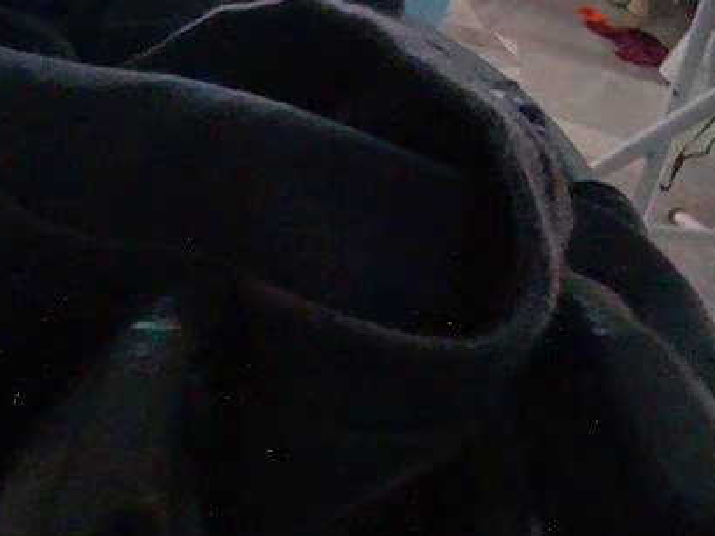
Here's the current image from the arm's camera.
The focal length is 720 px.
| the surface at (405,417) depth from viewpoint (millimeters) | 78 |
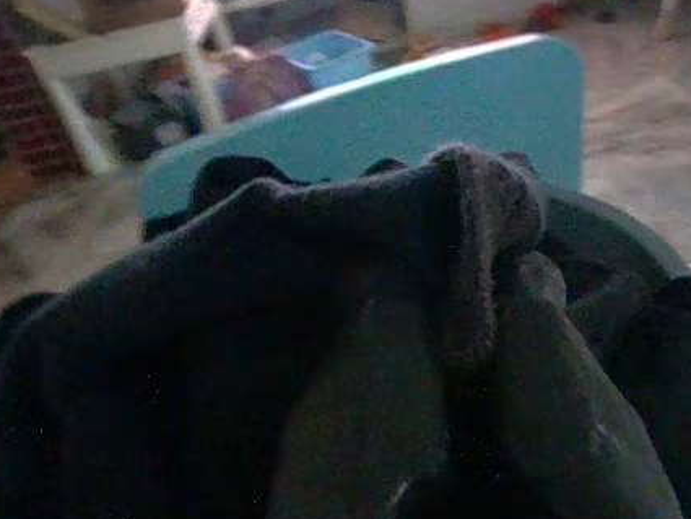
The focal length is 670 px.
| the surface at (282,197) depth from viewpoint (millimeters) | 94 |
